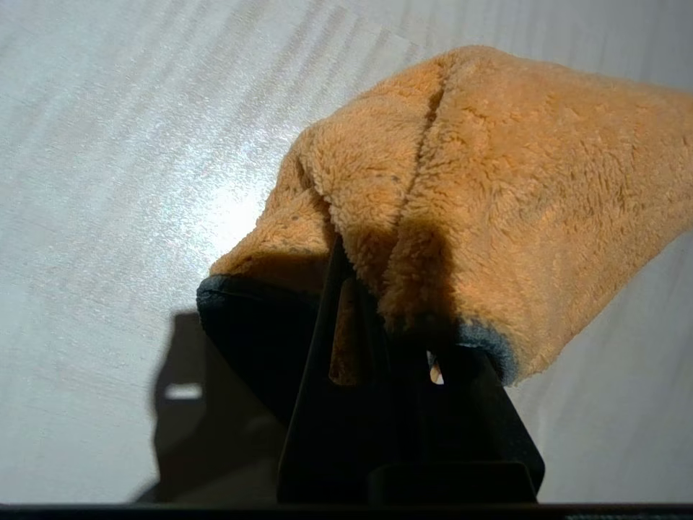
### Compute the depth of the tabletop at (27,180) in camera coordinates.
15.6 cm

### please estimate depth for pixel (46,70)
15.8 cm

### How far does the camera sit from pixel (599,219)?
14.6 cm

